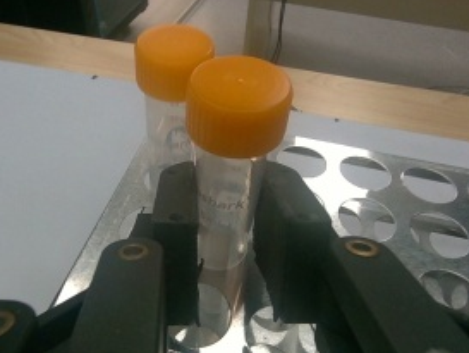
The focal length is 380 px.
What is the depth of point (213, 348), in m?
0.09
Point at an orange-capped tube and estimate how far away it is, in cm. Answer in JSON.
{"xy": [176, 47], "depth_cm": 9.3}
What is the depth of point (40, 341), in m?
0.06
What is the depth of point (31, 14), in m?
1.32
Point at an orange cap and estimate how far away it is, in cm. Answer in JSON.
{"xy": [241, 90], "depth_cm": 6.3}
